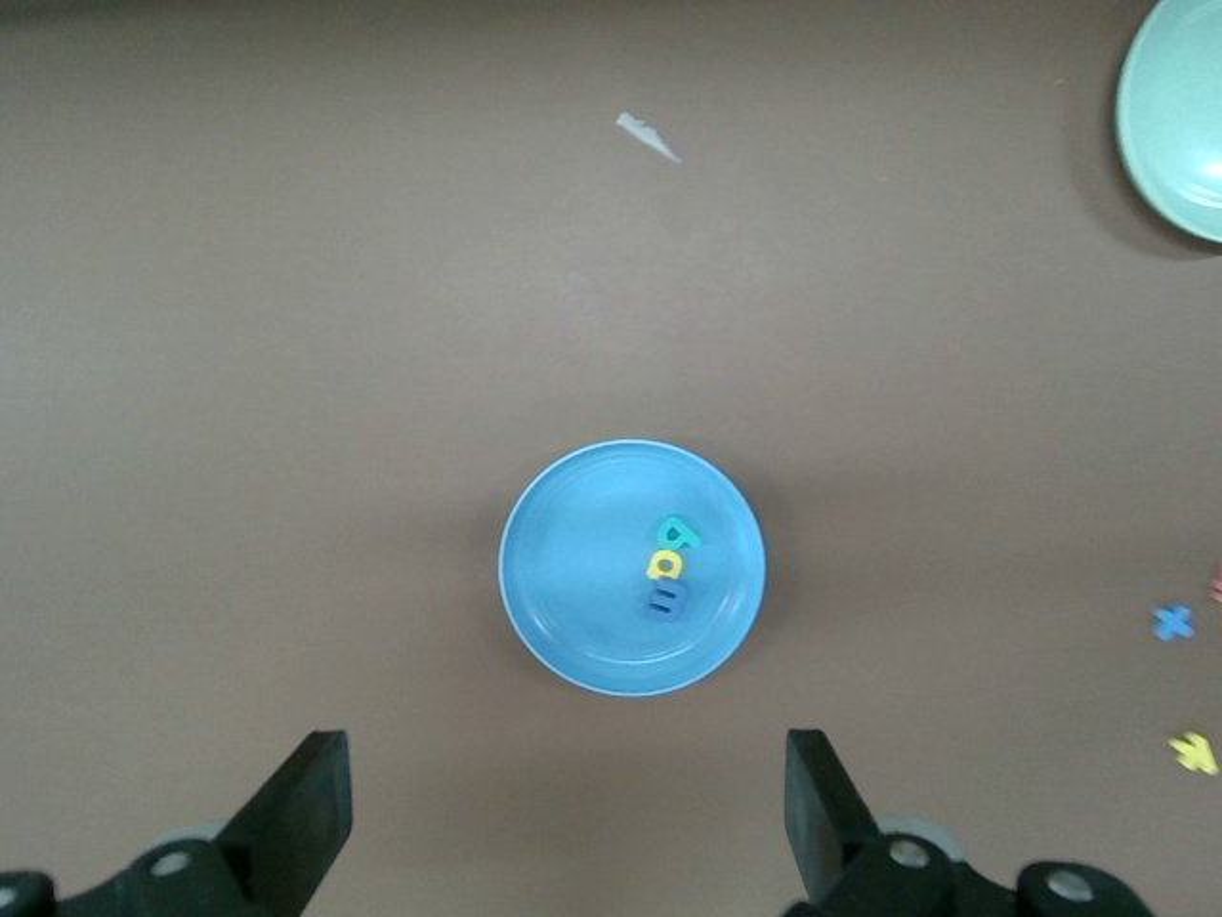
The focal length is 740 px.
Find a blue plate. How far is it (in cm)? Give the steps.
Pixel: (625, 514)
Edges: (501, 567), (764, 567)
Span in the image = 764 − 501 = 263 px
Actual span ≈ 19.6 cm
Depth = focal length × actual span / span in the image = 740 × 19.6 / 263 = 55.1 cm
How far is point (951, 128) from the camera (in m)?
0.530
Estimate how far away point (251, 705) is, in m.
0.597
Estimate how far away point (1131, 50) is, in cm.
51.0
